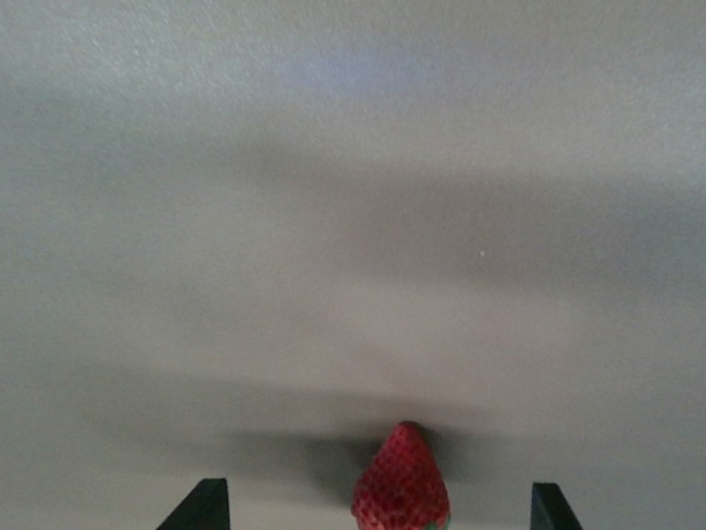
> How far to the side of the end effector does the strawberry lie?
0.2 inches right
